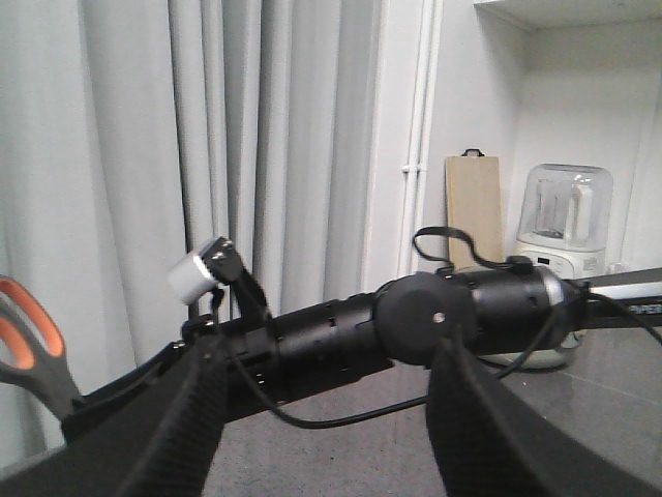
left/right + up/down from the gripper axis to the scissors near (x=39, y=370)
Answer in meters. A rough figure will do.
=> left by 0.17 m, then down by 0.11 m
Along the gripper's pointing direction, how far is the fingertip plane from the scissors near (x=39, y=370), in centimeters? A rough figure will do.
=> approx. 16 cm
